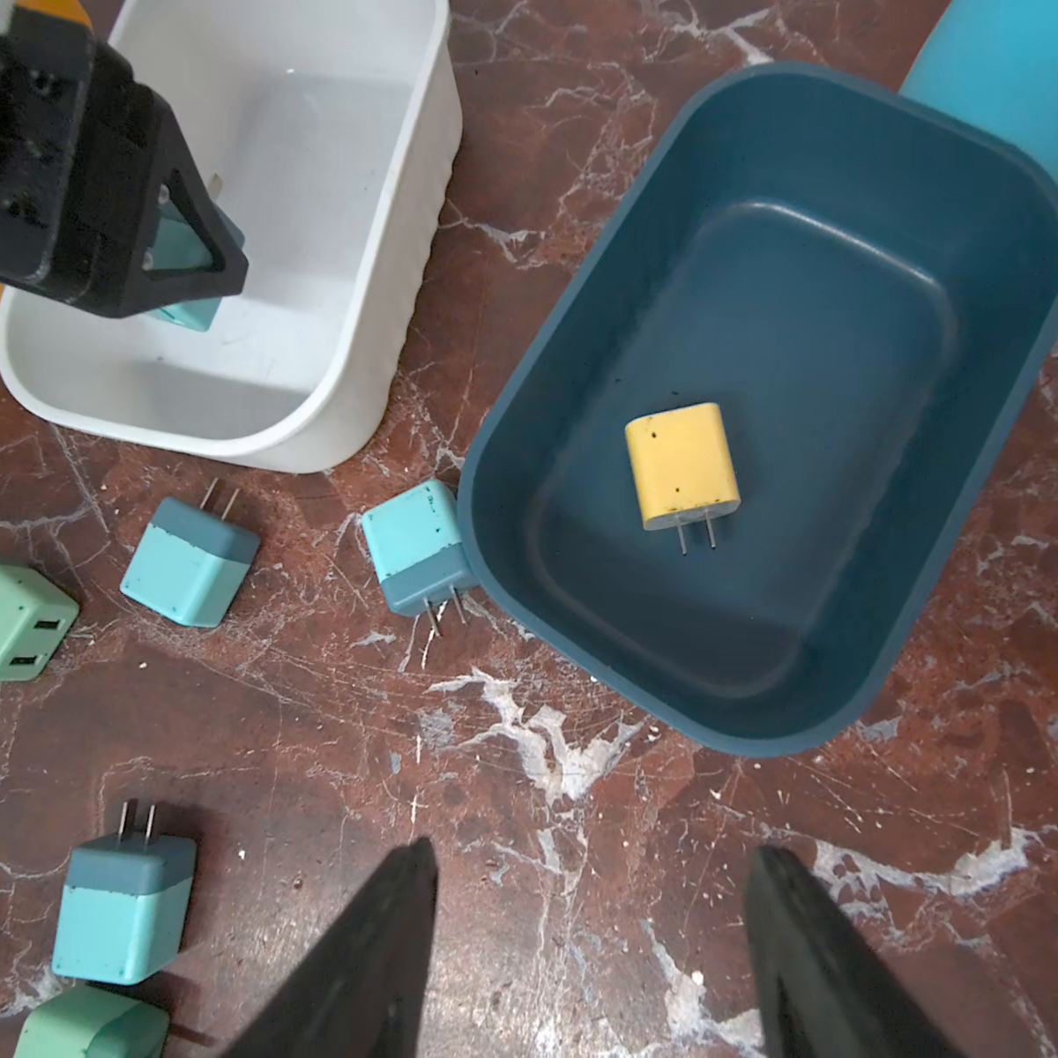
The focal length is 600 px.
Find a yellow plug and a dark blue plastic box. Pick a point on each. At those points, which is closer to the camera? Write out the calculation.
Yellow plug: at (679, 446), depth ≈ 25.5 cm
Dark blue plastic box: at (831, 266), depth ≈ 29.3 cm
Depths: 25.5 < 29.3
Closer to the camera: yellow plug
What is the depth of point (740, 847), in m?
0.250
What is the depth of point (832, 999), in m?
0.066
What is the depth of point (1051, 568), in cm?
26.2
